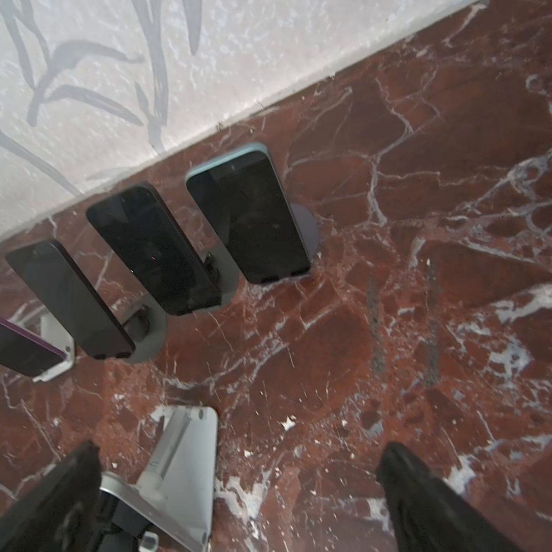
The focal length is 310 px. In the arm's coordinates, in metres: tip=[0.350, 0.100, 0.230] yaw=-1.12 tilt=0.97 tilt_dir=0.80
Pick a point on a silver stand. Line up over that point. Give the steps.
Silver stand: pixel (187, 459)
Where the gripper would land: (344, 436)
Error right in the image ≈ -0.149 m
Error up in the image ≈ -0.018 m
Image right, in the arm's axes = (cos(yaw), sin(yaw)) = (cos(-1.12), sin(-1.12)) = (0.436, -0.900)
Image up, in the arm's axes = (-sin(yaw), cos(yaw)) = (0.900, 0.436)
Move = error right * image right + error up * image up = -0.149 * (0.436, -0.900) + (-0.018) * (0.900, 0.436) = (-0.081, 0.126) m
New position = tip + move = (0.350, 0.100) + (-0.081, 0.126) = (0.269, 0.226) m
Distance to move = sqrt((-0.081)^2 + 0.126^2) = 0.150 m
Lined up before the move (within 0.02 m)? 0.150 >= 0.02, so no
